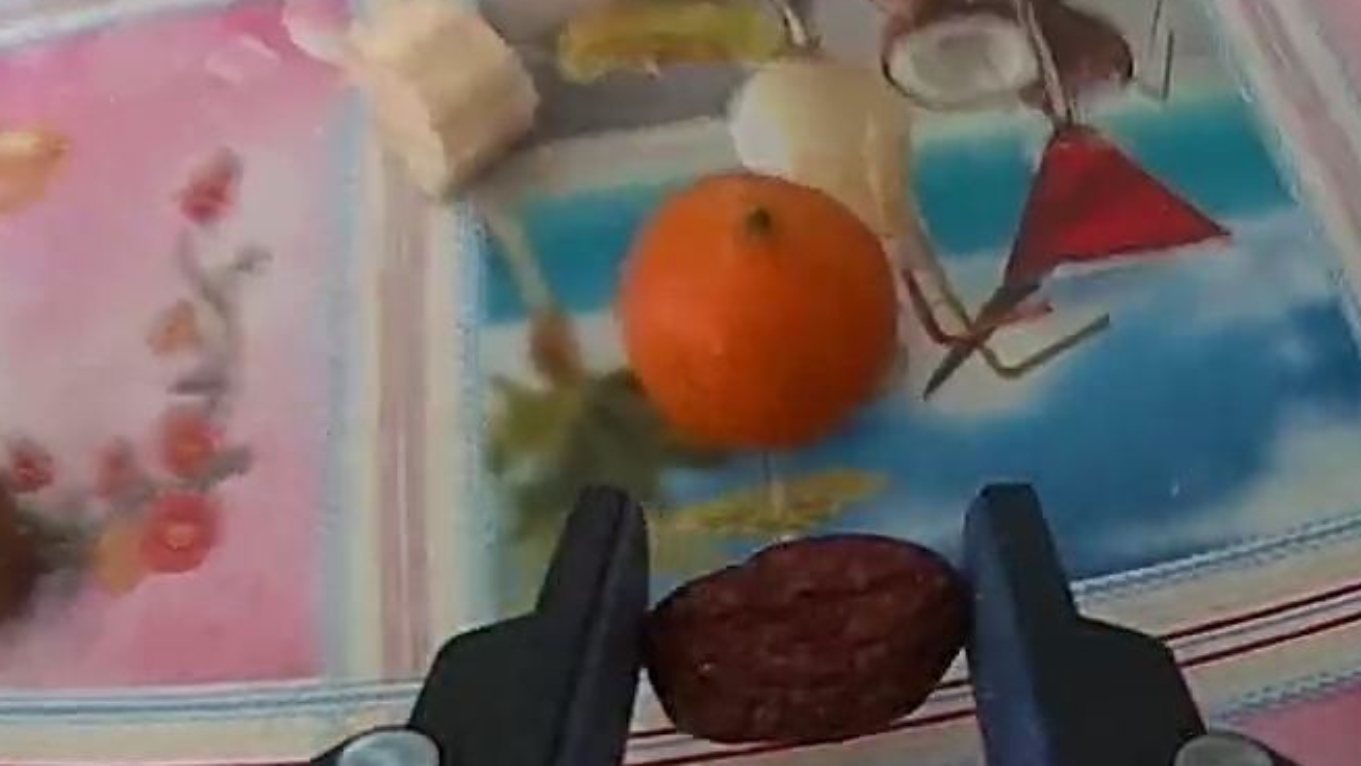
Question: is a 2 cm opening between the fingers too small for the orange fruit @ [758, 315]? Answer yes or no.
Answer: Yes.

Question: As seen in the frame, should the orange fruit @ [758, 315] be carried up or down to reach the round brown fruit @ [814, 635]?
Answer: Down.

